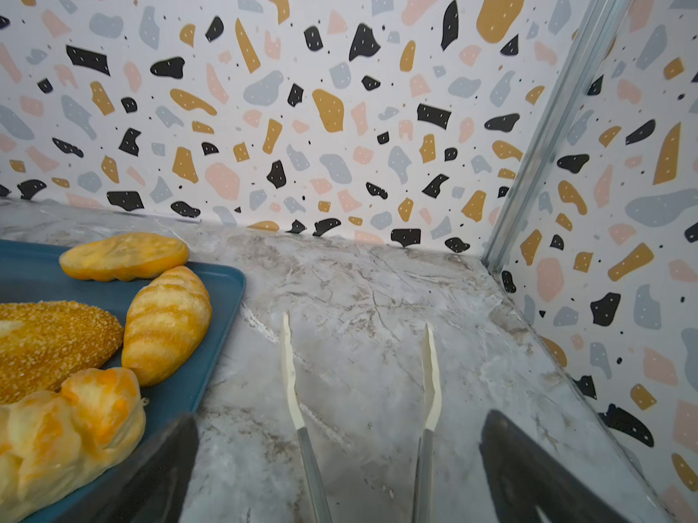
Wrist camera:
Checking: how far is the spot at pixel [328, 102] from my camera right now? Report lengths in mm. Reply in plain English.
The depth of the spot at pixel [328, 102] is 440 mm.
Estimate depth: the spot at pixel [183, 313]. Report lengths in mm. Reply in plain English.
The distance between the lens and the spot at pixel [183, 313] is 260 mm.
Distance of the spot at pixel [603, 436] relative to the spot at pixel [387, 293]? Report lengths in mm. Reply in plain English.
The distance of the spot at pixel [387, 293] from the spot at pixel [603, 436] is about 247 mm.
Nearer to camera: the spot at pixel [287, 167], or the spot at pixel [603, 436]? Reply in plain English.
Between the spot at pixel [287, 167] and the spot at pixel [603, 436], the one that comes first in depth is the spot at pixel [603, 436].
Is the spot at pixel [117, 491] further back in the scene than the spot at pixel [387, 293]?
No.
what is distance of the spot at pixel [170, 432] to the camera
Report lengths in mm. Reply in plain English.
The picture puts the spot at pixel [170, 432] at a depth of 81 mm.
